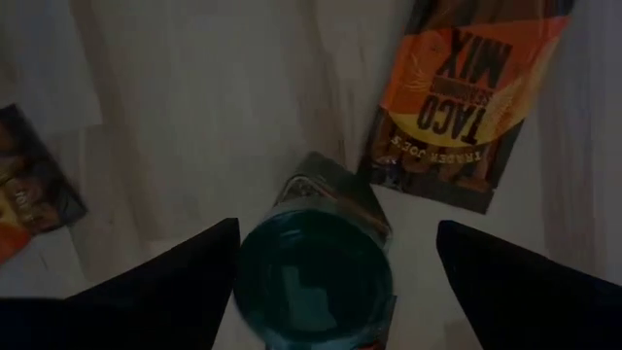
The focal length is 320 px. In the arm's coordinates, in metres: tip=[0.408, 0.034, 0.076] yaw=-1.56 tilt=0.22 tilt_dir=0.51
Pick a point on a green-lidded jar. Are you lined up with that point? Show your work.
Green-lidded jar: at (314, 288)
Spot straight below the gripper: (343, 229)
Offset right in the image ≈ -0.007 m
Offset up in the image ≈ -0.007 m
Image right, in the arm's axes = (cos(yaw), sin(yaw)) = (cos(-1.56), sin(-1.56)) = (0.011, -1.000)
Image up, in the arm's axes = (-sin(yaw), cos(yaw)) = (1.000, 0.011)
Move = offset right × image right + offset up × image up = -0.007 × (0.011, -1.000) + (-0.007) × (1.000, 0.011) = (-0.007, 0.007) m
New position = tip + move = (0.408, 0.034) + (-0.007, 0.007) = (0.401, 0.041) m
Length of the move = √((-0.007)² + 0.007²) = 0.010 m
Lined up (within 0.02 m)? 0.010 < 0.02, so yes
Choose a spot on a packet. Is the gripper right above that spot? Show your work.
Packet: at (476, 50)
Spot straight below the gripper: (343, 229)
Offset right in the image ≈ 0.066 m
Offset up in the image ≈ 0.074 m
Image right, in the arm's axes = (cos(yaw), sin(yaw)) = (cos(-1.56), sin(-1.56)) = (0.011, -1.000)
Image up, in the arm's axes = (-sin(yaw), cos(yaw)) = (1.000, 0.011)
Move = offset right × image right + offset up × image up = 0.066 × (0.011, -1.000) + 0.074 × (1.000, 0.011) = (0.075, -0.065) m
New position = tip + move = (0.408, 0.034) + (0.075, -0.065) = (0.483, -0.031) m
Length of the move = √(0.075² + (-0.065)²) = 0.099 m
Lined up (within 0.02 m)? 0.099 ≥ 0.02, so no
